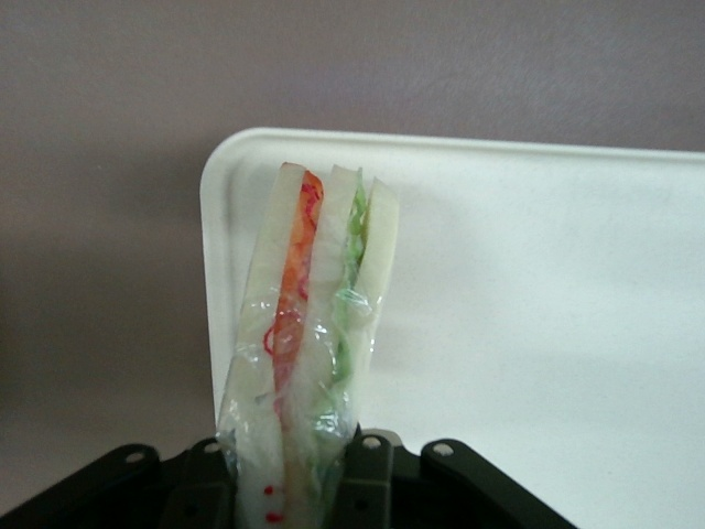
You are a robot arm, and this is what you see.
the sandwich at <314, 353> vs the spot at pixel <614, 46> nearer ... the sandwich at <314, 353>
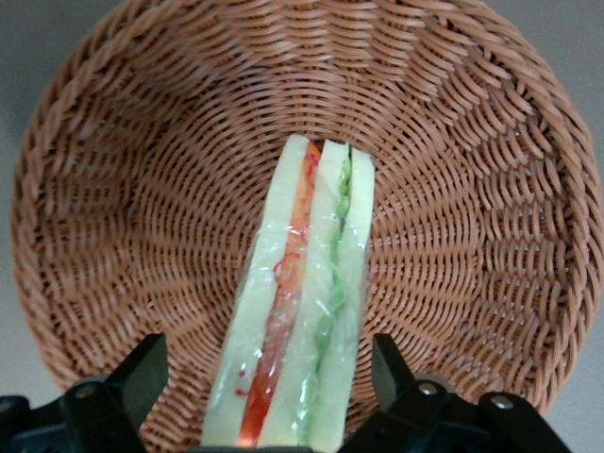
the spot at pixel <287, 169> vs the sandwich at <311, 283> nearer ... the sandwich at <311, 283>
